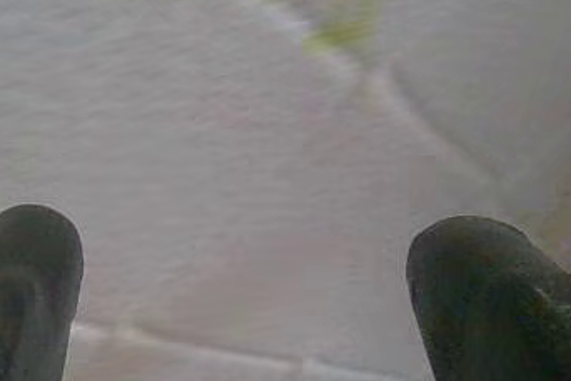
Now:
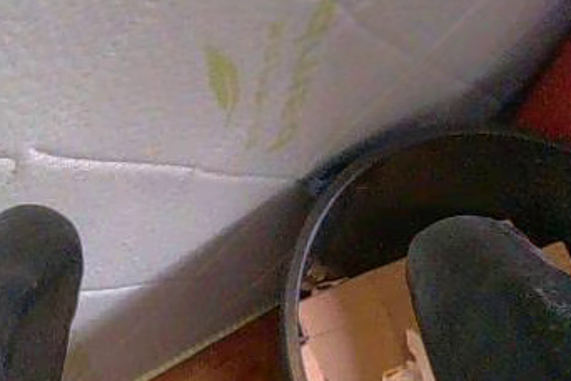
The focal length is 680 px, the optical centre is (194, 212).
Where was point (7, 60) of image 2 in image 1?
[272, 289]
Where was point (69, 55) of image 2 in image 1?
[310, 289]
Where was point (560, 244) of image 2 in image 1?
out of view
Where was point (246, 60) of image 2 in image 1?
hidden
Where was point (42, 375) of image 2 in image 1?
on the gripper
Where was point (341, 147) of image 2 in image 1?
out of view
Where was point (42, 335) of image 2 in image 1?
on the gripper
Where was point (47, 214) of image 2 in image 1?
on the gripper
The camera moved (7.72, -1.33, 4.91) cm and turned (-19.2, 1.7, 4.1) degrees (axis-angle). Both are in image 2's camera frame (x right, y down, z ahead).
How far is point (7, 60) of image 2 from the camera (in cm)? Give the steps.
Match in image 1: (272, 289)
Lens distortion: small
Corrected for the turn = (272, 289) rotated by (19.2, -1.7, -4.1) degrees = (250, 53)
Parallax in x = 250 − 7 = 243 px
Pixels from centre = 250 − 194 = 56 px
Depth = (focal length × move right − pixels from centre × move ahead) / parallax = (680 × 7.72 − 56 × 4.91) / 243 = (5249.6 − 274.96) / 243 = 4974.64 / 243 = 20.5 cm
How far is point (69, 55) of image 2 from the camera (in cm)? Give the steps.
Match in image 1: (310, 289)
Lens distortion: small
Corrected for the turn = (310, 289) rotated by (19.2, -1.7, -4.1) degrees = (288, 51)
Parallax in x = 288 − 69 = 219 px
Pixels from centre = 288 − 194 = 94 px
Depth = (focal length × move right − pixels from centre × move ahead) / parallax = (680 × 7.72 − 94 × 4.91) / 219 = (5249.6 − 461.54) / 219 = 4788.06 / 219 = 21.9 cm
